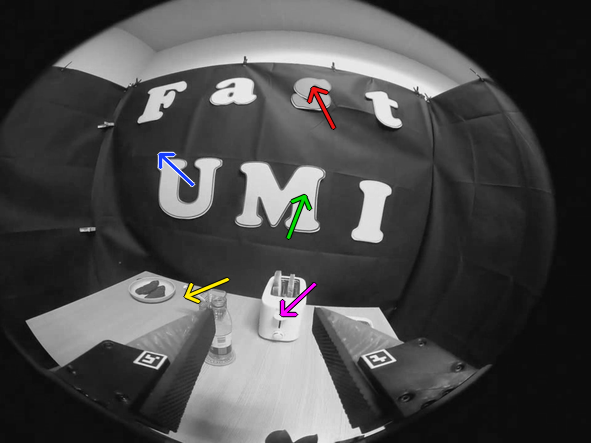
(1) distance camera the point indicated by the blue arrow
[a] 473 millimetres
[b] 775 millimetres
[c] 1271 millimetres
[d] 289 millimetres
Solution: b
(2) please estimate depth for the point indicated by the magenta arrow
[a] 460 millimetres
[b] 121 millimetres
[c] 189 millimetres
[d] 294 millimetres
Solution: a
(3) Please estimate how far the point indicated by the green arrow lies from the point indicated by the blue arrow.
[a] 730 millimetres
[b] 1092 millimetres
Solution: a
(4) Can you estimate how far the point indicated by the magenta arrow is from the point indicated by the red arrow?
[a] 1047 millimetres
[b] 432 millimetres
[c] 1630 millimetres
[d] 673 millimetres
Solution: a
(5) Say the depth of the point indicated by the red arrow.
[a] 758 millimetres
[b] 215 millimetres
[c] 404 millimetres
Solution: a
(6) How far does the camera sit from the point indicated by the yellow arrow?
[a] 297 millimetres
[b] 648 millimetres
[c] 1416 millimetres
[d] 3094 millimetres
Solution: b
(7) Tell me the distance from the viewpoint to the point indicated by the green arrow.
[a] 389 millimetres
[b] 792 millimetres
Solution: b
